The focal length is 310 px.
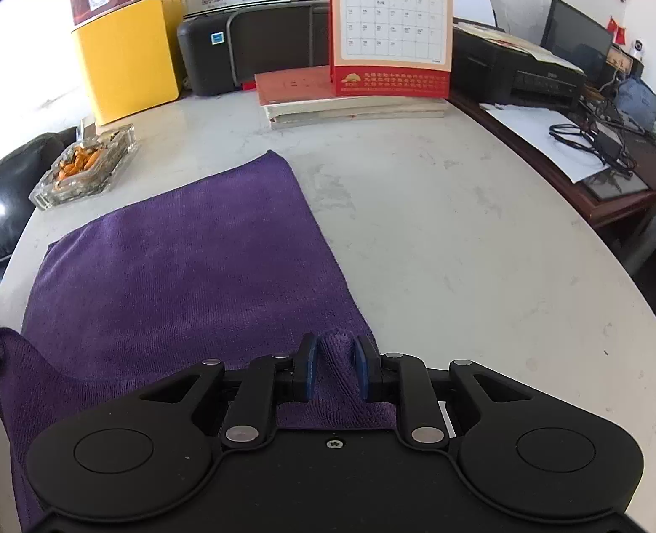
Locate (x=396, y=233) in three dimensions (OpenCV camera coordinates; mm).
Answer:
(57, -27, 259)

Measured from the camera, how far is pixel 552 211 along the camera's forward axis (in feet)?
0.930

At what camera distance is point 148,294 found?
0.217 m

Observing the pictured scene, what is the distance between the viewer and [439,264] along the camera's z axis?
23.7cm

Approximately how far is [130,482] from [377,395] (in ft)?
0.238

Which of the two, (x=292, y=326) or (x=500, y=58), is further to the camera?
(x=500, y=58)

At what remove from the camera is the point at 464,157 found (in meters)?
0.346

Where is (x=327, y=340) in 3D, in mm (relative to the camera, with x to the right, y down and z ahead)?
(0, 42, 176)

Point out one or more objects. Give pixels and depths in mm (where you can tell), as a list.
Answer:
- white marble table [477,265]: 236 mm
- desk calendar [390,42]: 340 mm
- black printer [245,46]: 433 mm
- glass ashtray [85,164]
- side desk [643,159]
- yellow box [123,55]: 400 mm

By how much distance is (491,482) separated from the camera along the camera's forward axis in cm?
4.0

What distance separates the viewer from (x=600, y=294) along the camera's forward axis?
21.1 centimetres

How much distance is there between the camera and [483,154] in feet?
1.164

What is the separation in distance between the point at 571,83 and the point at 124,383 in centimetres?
97.3

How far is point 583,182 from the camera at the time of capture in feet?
1.223

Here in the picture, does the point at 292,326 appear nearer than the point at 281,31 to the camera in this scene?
Yes

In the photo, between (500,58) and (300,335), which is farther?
(500,58)

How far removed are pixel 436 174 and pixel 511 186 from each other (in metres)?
0.094

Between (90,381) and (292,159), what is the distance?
0.294 m
